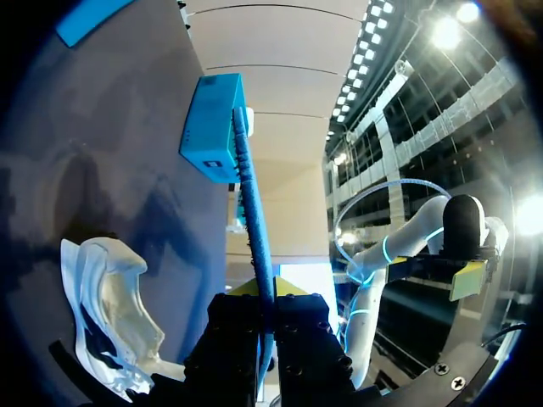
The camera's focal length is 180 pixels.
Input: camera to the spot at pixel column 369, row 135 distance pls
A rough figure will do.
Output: I'd say 5843 millimeters.
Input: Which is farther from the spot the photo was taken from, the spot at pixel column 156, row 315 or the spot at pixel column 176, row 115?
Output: The spot at pixel column 176, row 115.
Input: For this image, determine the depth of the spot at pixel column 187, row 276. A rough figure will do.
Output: Roughly 496 millimeters from the viewpoint.
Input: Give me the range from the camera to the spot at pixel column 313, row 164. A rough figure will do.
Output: The spot at pixel column 313, row 164 sits about 2877 millimeters away.
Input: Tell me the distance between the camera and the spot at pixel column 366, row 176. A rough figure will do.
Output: The depth is 5827 millimeters.
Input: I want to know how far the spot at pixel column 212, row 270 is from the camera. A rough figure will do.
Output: Its depth is about 783 millimeters.
